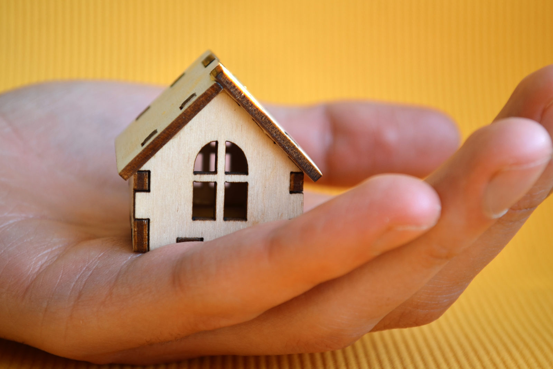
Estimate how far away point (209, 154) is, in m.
0.30
